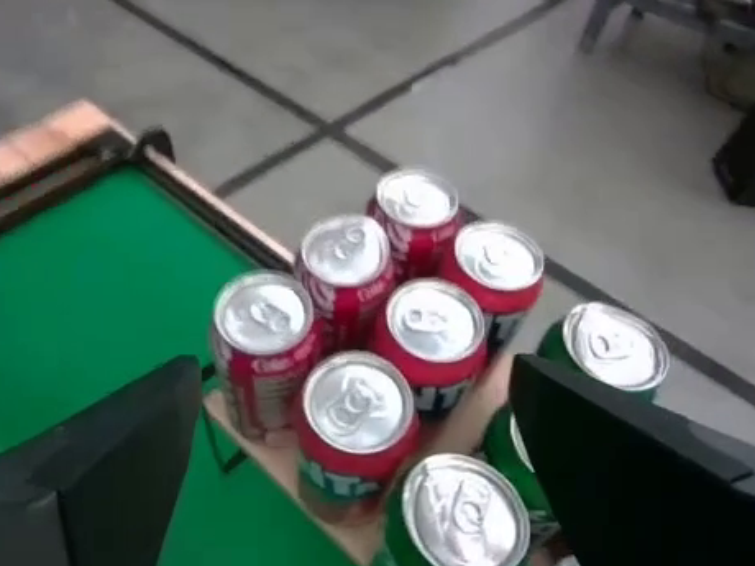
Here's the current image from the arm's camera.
In the gripper's forward direction, the gap from the tips to the silver lid at (463, 506) measures 3.5 inches.
In the gripper's forward direction, the gap from the tips to the red cola can at (266, 328) measures 6.5 inches.
In the gripper's forward direction, the gap from the tips to the red Coca-Cola can at (412, 205) measures 9.8 inches.
In the gripper's forward direction, the gap from the tips to the green can at (603, 342) measures 6.3 inches.
Relative to the gripper, the red Coca-Cola can at (412, 205) is on the right.
For the fingers to line up with the silver lid at (463, 506), the hand should shift 2.1 inches to the right.
